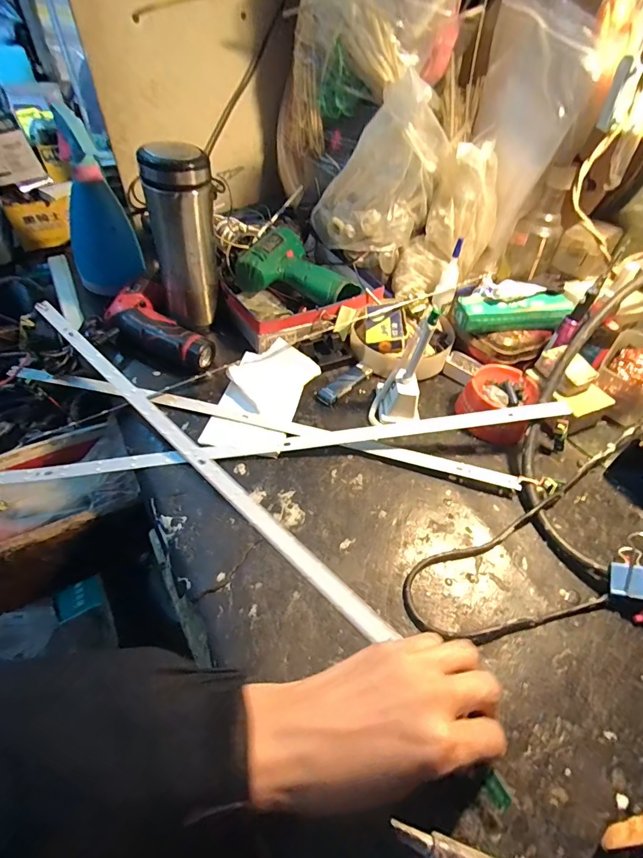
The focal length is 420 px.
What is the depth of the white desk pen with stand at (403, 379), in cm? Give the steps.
Edges: (432, 307), (408, 421)
Real size parallel to the image plane ≈ 12.2 cm
Size in pixels = √((432 - 408)² + (421 - 307)²) = 116 px
Distance from the camera = focal length × real size / size in pixels = 420 × 12.2 / 116 = 44.2 cm
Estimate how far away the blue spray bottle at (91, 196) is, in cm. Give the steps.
Edges: (55, 101), (118, 293)
Real size parallel to the image plane ≈ 25.5 cm
Size in pixels = √((118 - 55)² + (293 - 101)²) = 202 px
Distance from the camera = focal length × real size / size in pixels = 420 × 25.5 / 202 = 53.0 cm
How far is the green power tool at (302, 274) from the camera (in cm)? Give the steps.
Edges: (236, 285), (361, 286)
Real size parallel to the image plane ≈ 17.0 cm
Size in pixels = √((361 - 236)² + (286 - 285)²) = 125 px
Distance from the camera = focal length × real size / size in pixels = 420 × 17.0 / 125 = 57.1 cm
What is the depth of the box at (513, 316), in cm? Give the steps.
Edges: (452, 313), (570, 312)
Real size parallel to the image plane ≈ 14.7 cm
Size in pixels = √((570 - 452)² + (313 - 312)²) = 118 px
Distance from the camera = focal length × real size / size in pixels = 420 × 14.7 / 118 = 52.3 cm
